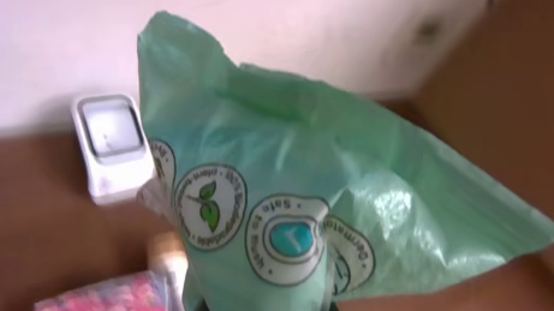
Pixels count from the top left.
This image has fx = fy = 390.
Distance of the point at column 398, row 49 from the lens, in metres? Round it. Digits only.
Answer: 0.87
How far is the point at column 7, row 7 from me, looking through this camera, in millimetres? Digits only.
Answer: 413
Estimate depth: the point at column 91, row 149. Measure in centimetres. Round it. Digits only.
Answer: 51
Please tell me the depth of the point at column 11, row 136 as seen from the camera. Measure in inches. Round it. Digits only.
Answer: 22
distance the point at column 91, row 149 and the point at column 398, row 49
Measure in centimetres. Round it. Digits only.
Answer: 66
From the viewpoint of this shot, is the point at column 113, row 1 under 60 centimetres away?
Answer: Yep.
